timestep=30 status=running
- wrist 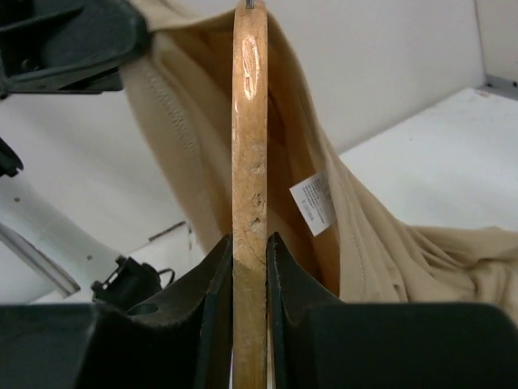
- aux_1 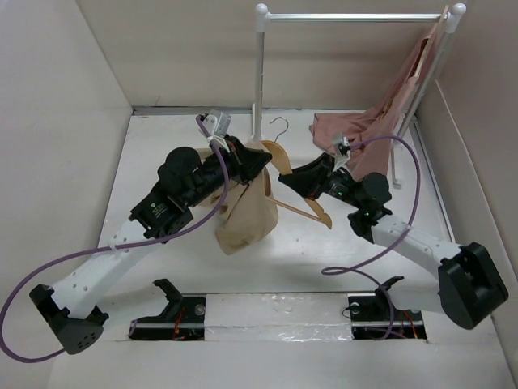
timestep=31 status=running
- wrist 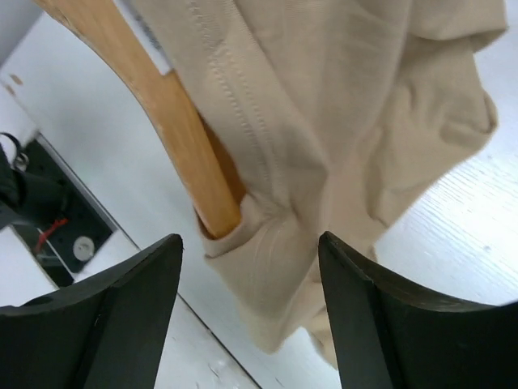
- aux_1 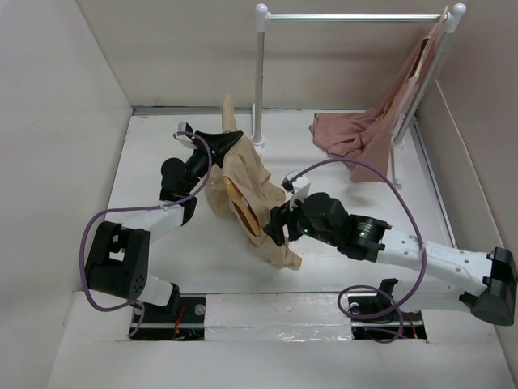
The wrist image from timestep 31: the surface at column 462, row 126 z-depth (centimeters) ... 27.5
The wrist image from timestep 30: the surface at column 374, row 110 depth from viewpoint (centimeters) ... 77.2
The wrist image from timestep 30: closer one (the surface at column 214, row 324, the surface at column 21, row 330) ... surface at column 21, row 330
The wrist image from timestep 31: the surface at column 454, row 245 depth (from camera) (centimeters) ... 28.6
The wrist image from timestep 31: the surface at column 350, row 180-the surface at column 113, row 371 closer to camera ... surface at column 113, row 371
